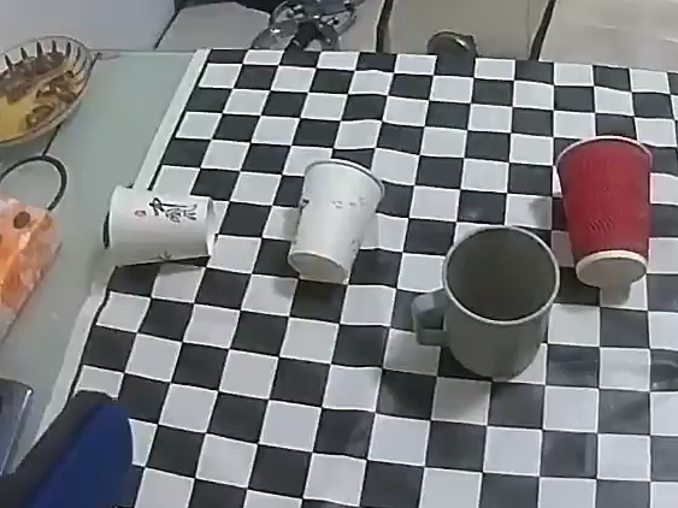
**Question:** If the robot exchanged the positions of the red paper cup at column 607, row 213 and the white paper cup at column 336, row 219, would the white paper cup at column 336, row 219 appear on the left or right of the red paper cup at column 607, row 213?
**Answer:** right

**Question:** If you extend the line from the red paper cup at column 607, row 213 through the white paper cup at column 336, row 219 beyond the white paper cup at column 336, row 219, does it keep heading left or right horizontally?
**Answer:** left

